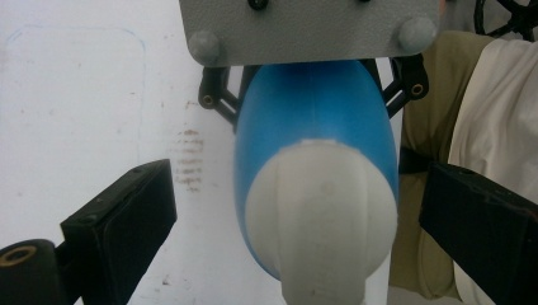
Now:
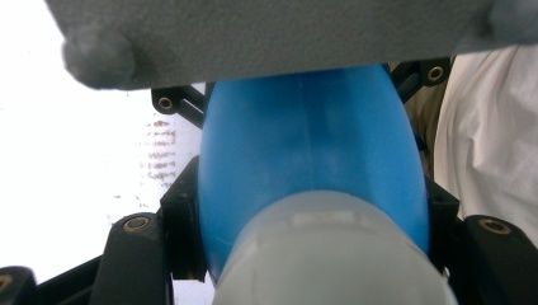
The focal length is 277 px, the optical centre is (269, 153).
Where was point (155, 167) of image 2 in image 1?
[183, 172]
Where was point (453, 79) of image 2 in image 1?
[465, 105]
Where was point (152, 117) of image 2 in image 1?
[183, 126]
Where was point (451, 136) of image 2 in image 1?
[463, 157]
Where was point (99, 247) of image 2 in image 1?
hidden
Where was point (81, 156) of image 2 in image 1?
[116, 159]
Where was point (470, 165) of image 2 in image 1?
hidden
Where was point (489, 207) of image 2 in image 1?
hidden
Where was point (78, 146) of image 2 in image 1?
[114, 150]
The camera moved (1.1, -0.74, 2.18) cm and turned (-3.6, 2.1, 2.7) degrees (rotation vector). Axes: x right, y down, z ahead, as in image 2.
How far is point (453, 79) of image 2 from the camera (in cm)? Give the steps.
Same point in image 1: (465, 105)
Lens distortion: small
With the camera's turn undone = (465, 105) rotated by (3.6, -2.1, -2.7) degrees = (450, 79)
Parallax in x = 450 - 453 = -3 px, too small to triangulate
Depth ~ 34.5 cm
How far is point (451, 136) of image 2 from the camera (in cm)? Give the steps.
Same point in image 1: (463, 157)
Lens distortion: small
With the camera's turn undone = (463, 157) rotated by (3.6, -2.1, -2.7) degrees = (448, 131)
Parallax in y = 131 - 136 = -5 px, too small to triangulate
Depth ~ 33.7 cm
